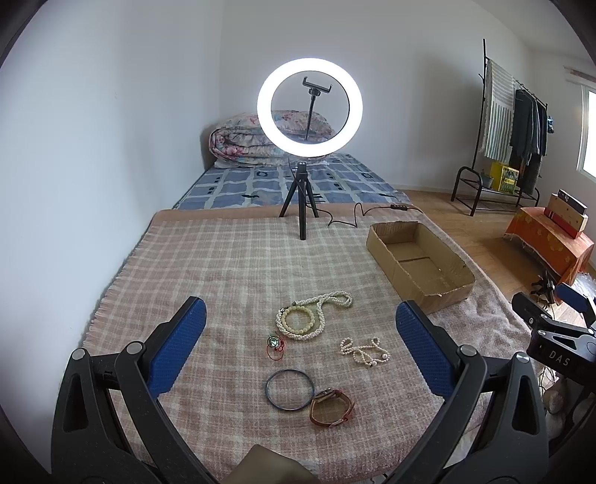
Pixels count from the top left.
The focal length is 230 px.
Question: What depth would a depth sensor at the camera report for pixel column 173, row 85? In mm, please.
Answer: 677mm.

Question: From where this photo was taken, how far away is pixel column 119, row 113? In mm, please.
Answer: 399mm.

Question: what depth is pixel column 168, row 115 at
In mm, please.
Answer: 699mm.

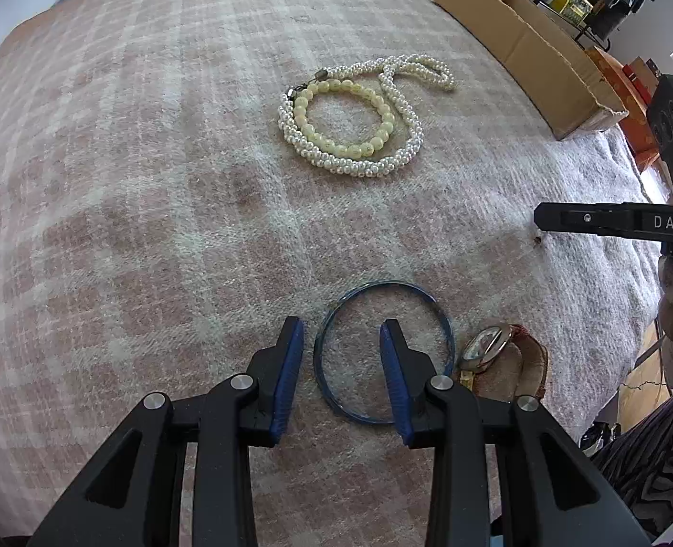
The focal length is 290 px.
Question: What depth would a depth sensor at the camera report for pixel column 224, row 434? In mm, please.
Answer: 59mm.

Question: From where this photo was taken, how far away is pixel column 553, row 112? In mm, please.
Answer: 192mm.

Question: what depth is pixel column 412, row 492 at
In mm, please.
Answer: 116mm.

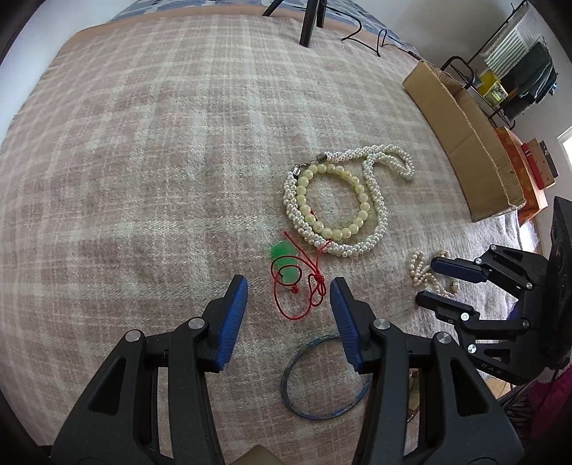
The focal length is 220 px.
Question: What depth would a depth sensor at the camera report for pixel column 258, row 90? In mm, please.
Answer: 183mm.

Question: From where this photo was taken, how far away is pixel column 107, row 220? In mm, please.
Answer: 113mm.

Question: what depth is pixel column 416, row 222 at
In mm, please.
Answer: 181mm.

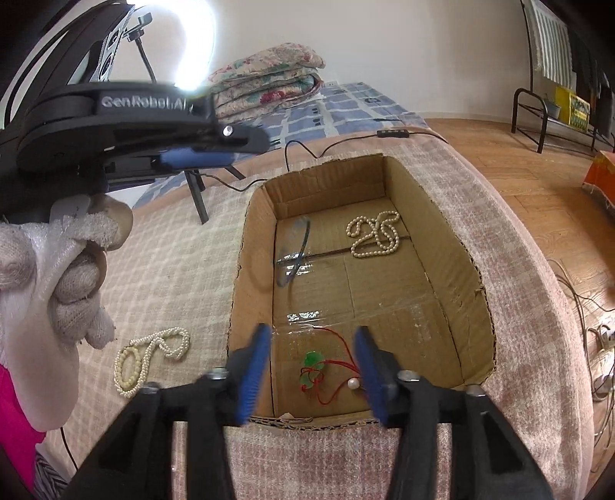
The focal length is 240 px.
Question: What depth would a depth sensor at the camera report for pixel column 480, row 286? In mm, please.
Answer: 127mm.

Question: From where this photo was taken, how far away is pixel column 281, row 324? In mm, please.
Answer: 215mm.

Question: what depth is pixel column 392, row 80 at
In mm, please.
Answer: 1107mm.

